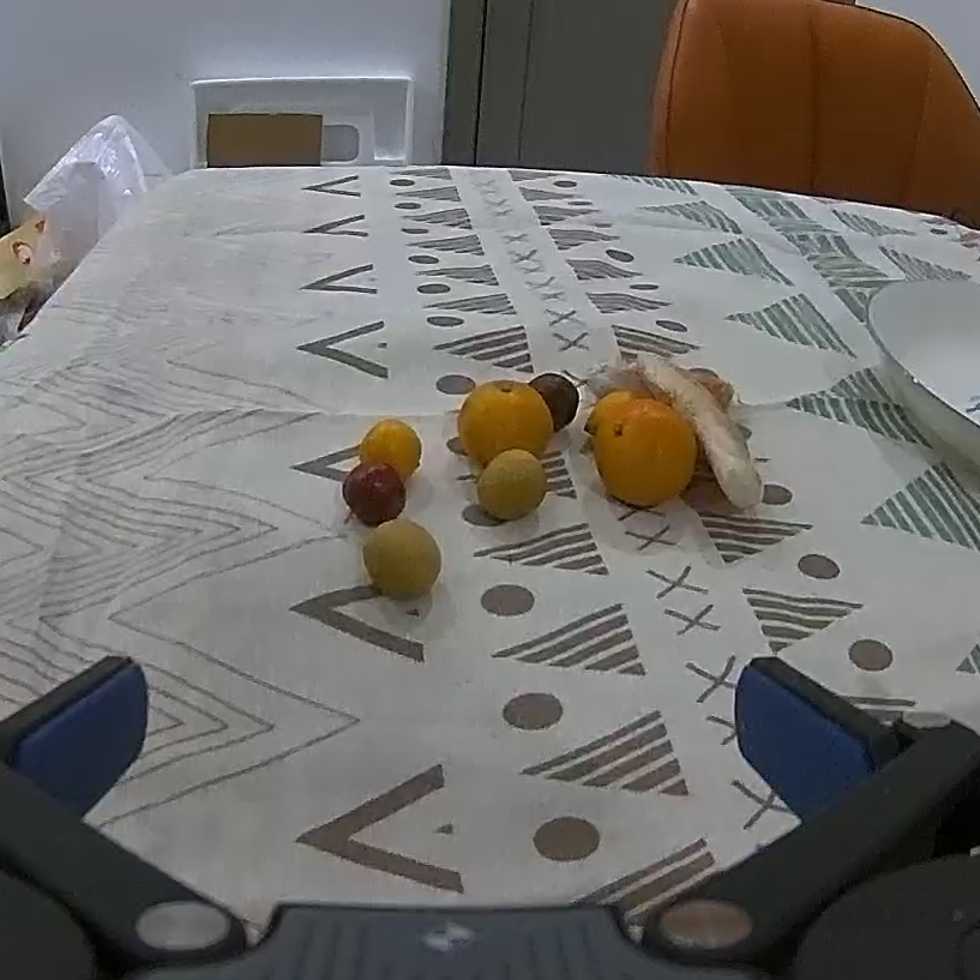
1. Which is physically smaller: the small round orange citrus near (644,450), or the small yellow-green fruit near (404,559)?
The small yellow-green fruit.
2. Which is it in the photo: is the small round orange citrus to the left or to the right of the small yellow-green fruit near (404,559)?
Right.
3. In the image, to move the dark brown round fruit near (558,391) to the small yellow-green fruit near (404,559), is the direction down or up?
Down.
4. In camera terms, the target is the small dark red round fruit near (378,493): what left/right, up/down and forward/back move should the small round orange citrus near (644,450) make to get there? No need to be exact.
10 centimeters left, 2 centimeters down, 1 centimeter back.
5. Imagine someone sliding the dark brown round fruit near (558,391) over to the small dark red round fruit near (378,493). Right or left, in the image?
Left.
